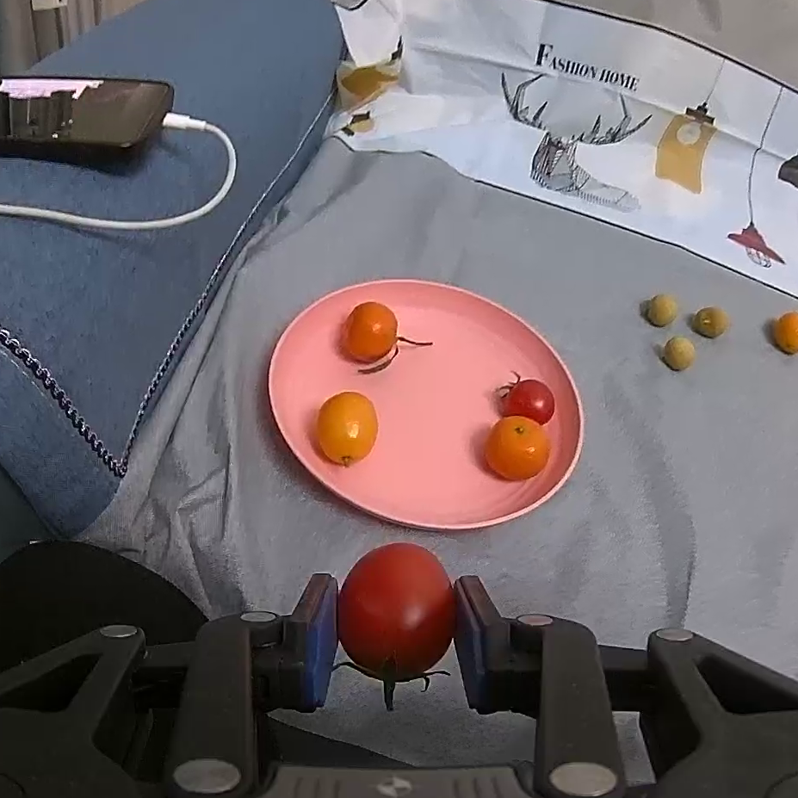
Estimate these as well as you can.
1. A person stands in front of the camera, facing it. Which of their hands, right or left, is nearer to the blue cushion located at x=54, y=263?
[1] right
[2] left
[1] right
2. Moving a pointer rightward across the image, is the phone reached after the small red tomato located at x=527, y=401?
[1] no
[2] yes
[1] no
3. Listing the phone and the big red tomato located at x=397, y=607 by position from left to right, someone accidentally reversed the order. Which ended up first, the phone or the big red tomato located at x=397, y=607?
[1] the big red tomato
[2] the phone
[1] the big red tomato
4. Someone ordered these by distance from the lens, farthest first: the small red tomato located at x=527, y=401, then the phone. Is that correct or wrong?
[1] correct
[2] wrong
[1] correct
5. If the small red tomato located at x=527, y=401 is tapped gently on its right side as the camera sees it, so it shifts a bit, are the big red tomato located at x=397, y=607 and the small red tomato located at x=527, y=401 closer together or further apart afterwards?
[1] closer together
[2] further apart
[1] closer together
6. The blue cushion located at x=54, y=263 would fall on which page of a book spread, right or left, if the image is printed as-is?
[1] right
[2] left
[2] left
